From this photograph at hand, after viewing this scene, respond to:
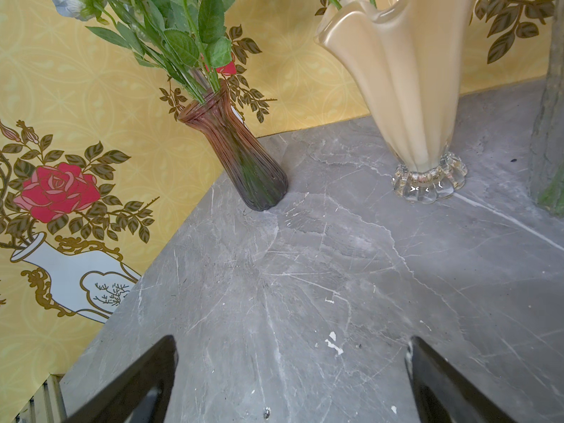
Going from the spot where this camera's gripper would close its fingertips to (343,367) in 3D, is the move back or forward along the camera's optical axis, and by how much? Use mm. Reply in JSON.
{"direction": "forward", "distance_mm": 149}

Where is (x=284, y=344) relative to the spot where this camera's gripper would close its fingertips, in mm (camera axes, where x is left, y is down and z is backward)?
(-1, 102, -197)

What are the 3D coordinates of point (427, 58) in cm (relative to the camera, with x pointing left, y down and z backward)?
(-12.3, -12.0, -19.7)

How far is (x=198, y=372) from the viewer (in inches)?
13.03

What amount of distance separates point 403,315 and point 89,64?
2.457ft

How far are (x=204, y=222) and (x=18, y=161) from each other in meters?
0.36

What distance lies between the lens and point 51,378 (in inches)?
19.88

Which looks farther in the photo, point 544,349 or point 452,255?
point 452,255

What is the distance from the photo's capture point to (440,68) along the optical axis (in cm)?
20.6

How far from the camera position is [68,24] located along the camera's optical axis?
1.678 feet

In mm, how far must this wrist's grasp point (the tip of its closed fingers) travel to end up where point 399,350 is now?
189

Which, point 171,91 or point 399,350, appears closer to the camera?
point 399,350

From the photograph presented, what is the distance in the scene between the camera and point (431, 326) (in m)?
0.23

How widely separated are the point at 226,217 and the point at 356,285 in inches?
13.77

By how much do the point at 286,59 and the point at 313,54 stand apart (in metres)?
0.07

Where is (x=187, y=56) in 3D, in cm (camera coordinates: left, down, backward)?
(12.9, -19.8, -32.9)

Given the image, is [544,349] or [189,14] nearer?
[544,349]

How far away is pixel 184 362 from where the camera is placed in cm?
35.4

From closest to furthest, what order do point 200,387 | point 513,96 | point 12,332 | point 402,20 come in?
point 402,20, point 200,387, point 513,96, point 12,332

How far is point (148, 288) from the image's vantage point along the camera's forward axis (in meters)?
0.54

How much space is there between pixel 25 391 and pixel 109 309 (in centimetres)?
17.9

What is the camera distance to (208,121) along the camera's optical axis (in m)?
0.38

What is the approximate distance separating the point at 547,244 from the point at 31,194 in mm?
796

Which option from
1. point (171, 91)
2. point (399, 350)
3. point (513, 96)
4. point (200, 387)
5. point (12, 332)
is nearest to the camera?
point (399, 350)

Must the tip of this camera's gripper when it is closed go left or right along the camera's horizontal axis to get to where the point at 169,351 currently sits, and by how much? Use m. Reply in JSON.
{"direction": "left", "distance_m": 0.046}

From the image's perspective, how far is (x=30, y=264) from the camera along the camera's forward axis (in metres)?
0.49

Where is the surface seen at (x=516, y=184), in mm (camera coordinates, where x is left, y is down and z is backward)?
(-271, -29, -268)
